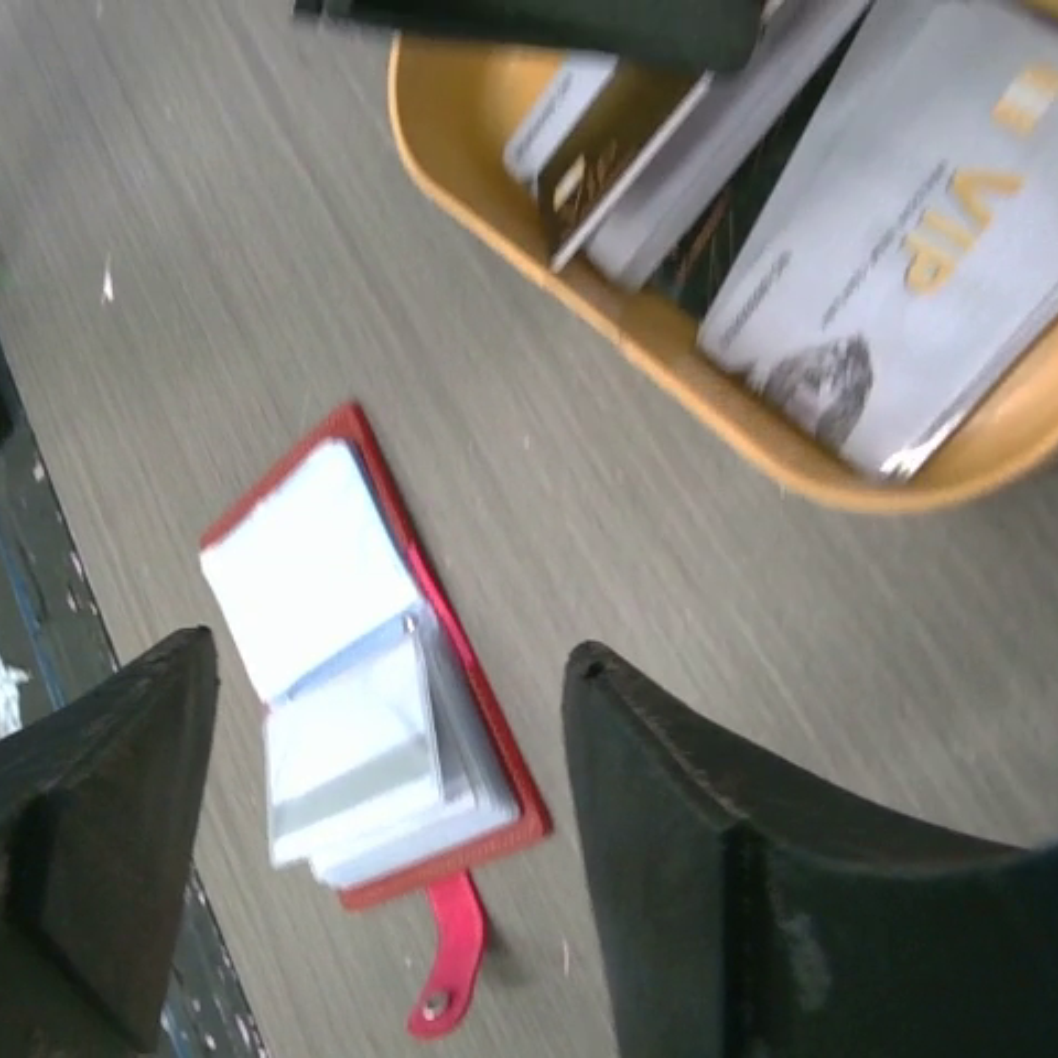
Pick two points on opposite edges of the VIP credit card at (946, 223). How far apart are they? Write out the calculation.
Real size ~ 5.6 cm
Edge pixels: (838, 138), (1046, 301)
Size in pixels = sqrt((1046 - 838)**2 + (301 - 138)**2) = 264 px
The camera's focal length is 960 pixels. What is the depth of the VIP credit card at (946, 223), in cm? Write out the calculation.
Distance from the camera = focal length * real size / size in pixels = 960 * 5.6 / 264 = 20.4 cm
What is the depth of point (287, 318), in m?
0.355
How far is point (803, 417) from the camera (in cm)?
21.9
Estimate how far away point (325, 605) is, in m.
0.342
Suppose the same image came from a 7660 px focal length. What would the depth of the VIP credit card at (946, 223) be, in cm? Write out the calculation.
Distance from the camera = focal length * real size / size in pixels = 7660 * 5.6 / 264 = 162.5 cm
